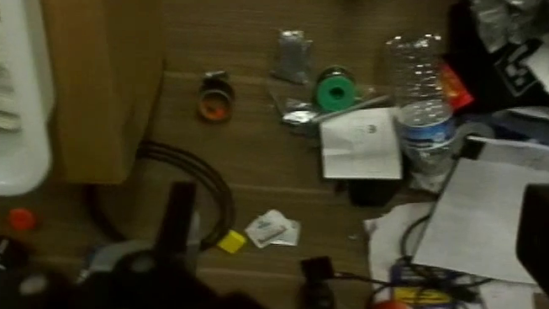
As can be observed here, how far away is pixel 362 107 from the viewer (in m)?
0.784

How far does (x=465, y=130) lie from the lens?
78.1 centimetres

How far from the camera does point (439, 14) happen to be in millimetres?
734

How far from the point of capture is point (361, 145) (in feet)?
2.647

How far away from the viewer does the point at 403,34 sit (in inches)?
29.49

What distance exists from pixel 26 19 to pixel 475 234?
70.9 centimetres

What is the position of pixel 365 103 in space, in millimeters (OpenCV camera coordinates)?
(114, -66, 785)

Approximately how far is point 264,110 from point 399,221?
10.43 inches

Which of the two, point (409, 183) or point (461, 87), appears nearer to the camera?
point (461, 87)

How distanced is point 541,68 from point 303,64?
275 millimetres

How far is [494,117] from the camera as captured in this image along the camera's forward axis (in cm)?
78.2

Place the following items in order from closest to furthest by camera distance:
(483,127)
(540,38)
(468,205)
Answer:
(540,38), (483,127), (468,205)

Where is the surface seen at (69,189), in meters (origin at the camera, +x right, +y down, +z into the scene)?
(-0.303, 0.051, 0.900)

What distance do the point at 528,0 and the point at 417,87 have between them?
0.516 ft

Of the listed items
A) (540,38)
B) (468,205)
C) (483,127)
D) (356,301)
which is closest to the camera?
(540,38)

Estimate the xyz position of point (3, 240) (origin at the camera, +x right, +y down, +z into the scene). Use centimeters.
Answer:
(-41.2, 13.0, 92.8)

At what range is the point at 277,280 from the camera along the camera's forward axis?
3.256 ft

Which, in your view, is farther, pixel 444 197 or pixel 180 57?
pixel 444 197

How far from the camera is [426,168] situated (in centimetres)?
81.3

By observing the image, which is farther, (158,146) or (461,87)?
(158,146)

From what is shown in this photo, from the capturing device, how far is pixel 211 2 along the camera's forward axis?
72.9 centimetres

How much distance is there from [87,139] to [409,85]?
1.349ft

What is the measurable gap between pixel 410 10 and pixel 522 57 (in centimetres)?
13.9
